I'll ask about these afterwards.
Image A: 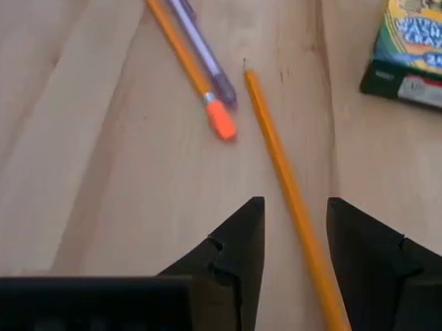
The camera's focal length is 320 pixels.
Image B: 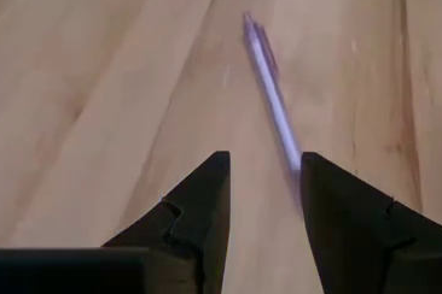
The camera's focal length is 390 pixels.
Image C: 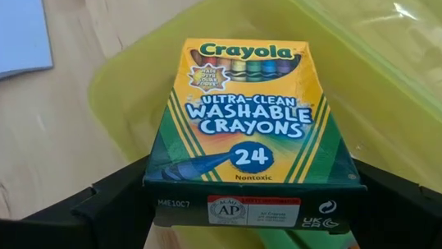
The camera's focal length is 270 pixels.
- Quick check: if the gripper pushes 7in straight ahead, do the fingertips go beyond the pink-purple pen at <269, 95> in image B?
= yes
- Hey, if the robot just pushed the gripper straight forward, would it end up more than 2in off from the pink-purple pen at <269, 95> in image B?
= no
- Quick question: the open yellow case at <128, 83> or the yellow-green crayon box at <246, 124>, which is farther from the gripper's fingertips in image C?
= open yellow case
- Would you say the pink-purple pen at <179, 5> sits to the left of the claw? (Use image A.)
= yes
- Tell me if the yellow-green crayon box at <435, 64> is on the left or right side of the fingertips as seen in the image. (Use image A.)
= right
